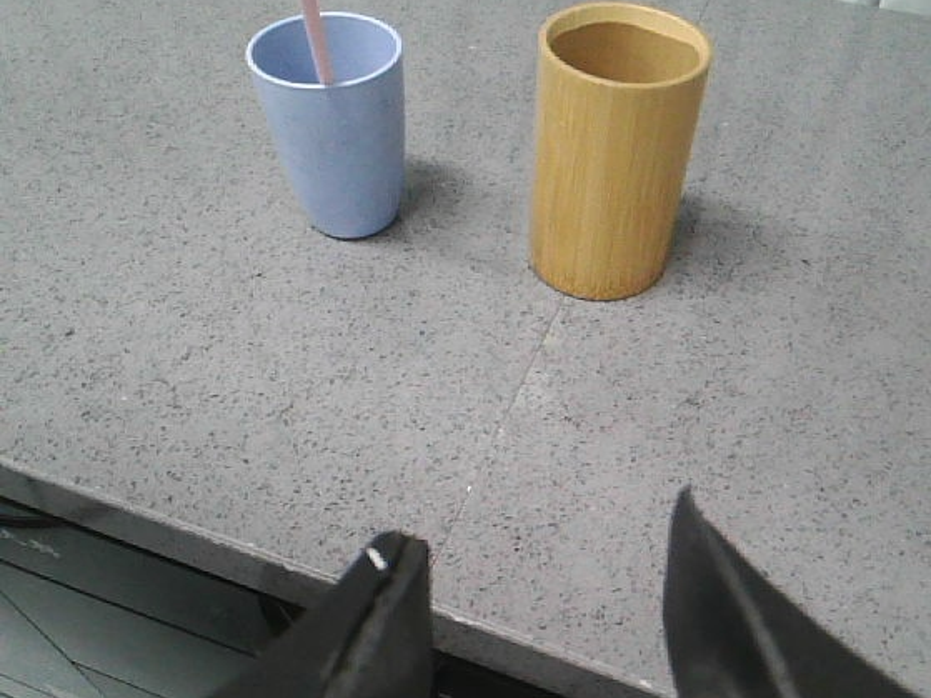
Q: how to center the jaws on the bamboo holder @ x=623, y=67? left or right, up or down, how much
In centimeters, please. Answer in a sentence.
A: Slide 4.4 centimeters to the right and 6.3 centimeters up.
Q: how to center the jaws on the blue cup? left or right, up or down, how much
In centimeters, please. Answer in a sentence.
A: Slide 10.2 centimeters to the left and 3.2 centimeters up.
Q: How far ahead of the fingertips, along the approach axis, is the bamboo holder (centimeters)? Answer in a sentence.
A: That'd be 35.8 centimeters.
Q: Distance from the jaw tips to the blue cup along the approach axis (centimeters)? Tell me briefly.
A: 33.4 centimeters more.
